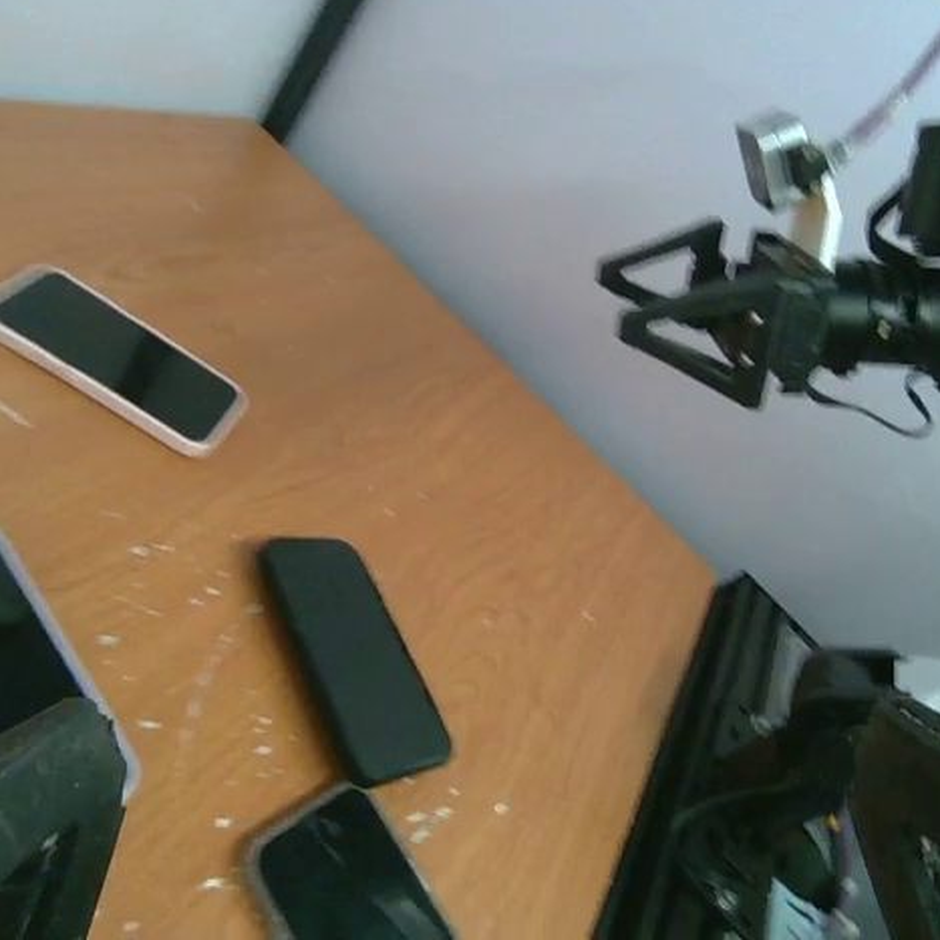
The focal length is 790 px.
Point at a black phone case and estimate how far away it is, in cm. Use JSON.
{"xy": [371, 693], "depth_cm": 43.0}
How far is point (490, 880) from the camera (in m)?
0.415
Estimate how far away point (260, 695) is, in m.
0.406
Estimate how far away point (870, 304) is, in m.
0.406
